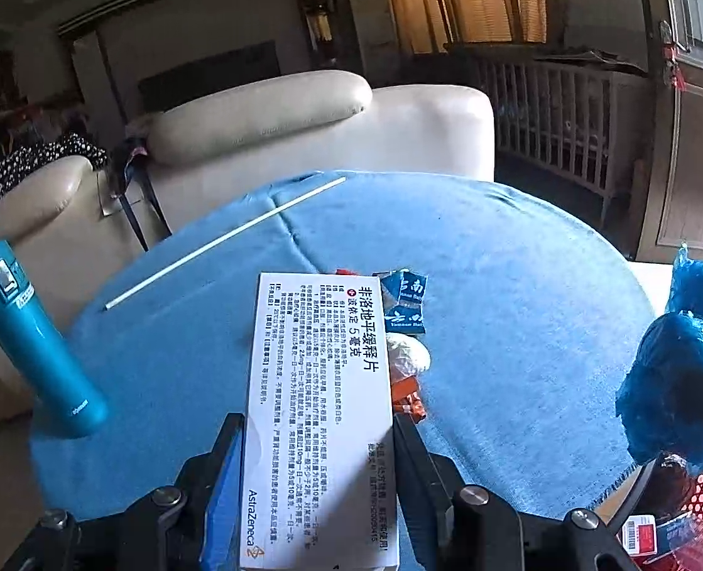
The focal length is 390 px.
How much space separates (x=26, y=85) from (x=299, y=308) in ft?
17.975

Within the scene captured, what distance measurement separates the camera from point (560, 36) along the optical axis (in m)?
2.065

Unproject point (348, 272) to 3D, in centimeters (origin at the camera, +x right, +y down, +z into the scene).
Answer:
(-0.4, -1.8, 51.4)

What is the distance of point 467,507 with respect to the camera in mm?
71

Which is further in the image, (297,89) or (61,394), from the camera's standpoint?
(297,89)

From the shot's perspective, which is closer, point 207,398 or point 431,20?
point 207,398

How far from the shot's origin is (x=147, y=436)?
1.063 feet

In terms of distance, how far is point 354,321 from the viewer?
0.133 m

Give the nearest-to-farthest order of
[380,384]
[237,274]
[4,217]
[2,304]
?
[380,384], [2,304], [237,274], [4,217]

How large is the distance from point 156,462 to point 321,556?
0.953ft

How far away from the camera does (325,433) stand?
0.106m

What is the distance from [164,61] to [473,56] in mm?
3498

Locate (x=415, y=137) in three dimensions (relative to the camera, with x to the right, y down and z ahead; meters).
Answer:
(0.165, -0.371, 0.911)

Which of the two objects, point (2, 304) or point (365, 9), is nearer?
point (2, 304)

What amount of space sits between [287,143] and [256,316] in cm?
79.6

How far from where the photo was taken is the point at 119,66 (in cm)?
344.1

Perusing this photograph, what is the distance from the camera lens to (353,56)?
4113 millimetres

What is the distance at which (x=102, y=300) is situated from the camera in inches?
22.73

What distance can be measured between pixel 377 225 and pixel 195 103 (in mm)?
518

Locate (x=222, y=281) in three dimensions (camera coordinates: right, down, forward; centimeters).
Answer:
(-19.1, -0.8, 55.4)

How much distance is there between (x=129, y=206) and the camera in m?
0.775

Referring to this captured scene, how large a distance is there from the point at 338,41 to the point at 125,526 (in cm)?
513.2

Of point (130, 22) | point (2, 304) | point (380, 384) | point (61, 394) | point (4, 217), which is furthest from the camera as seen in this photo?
point (130, 22)
